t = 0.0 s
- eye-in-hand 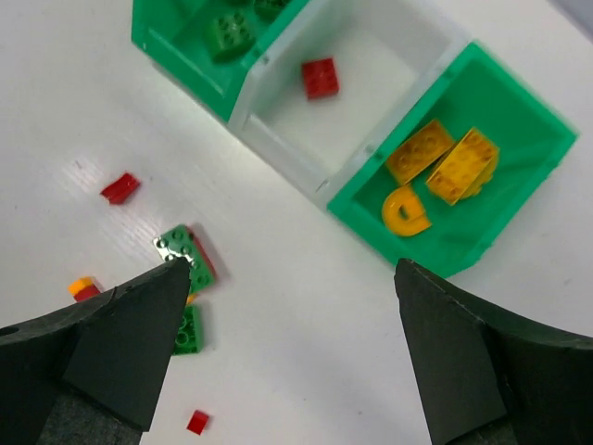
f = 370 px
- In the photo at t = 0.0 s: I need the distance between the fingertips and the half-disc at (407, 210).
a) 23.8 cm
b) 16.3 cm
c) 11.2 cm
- a
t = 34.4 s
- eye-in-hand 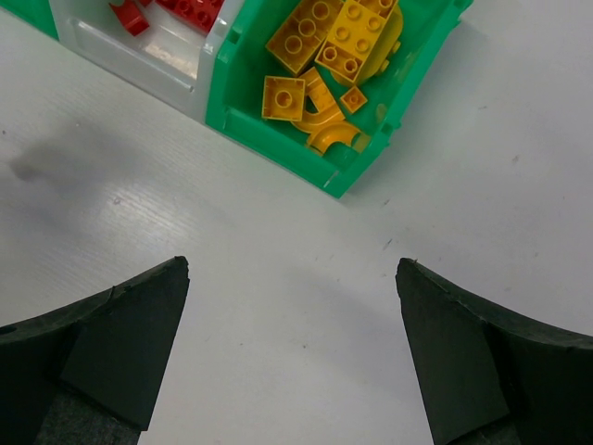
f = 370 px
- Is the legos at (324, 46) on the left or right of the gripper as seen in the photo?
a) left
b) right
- b
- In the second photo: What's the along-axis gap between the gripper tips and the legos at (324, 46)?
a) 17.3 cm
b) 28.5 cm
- a
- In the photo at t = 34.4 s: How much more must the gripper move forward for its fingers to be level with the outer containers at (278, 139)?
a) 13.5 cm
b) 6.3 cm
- a
